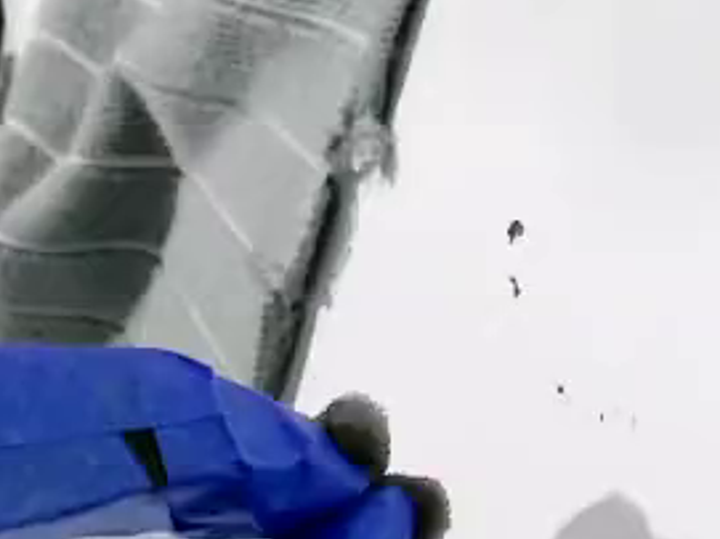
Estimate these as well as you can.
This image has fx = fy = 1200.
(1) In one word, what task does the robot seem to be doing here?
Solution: Handling
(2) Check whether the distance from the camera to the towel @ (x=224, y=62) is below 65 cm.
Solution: yes
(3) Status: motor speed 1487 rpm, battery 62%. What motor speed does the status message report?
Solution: 1487 rpm
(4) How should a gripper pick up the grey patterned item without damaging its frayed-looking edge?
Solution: Grip it gently and avoid tugging on any loose threads.
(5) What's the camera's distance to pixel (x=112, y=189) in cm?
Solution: about 31.2 cm
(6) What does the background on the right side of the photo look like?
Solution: Plain white with dark specks
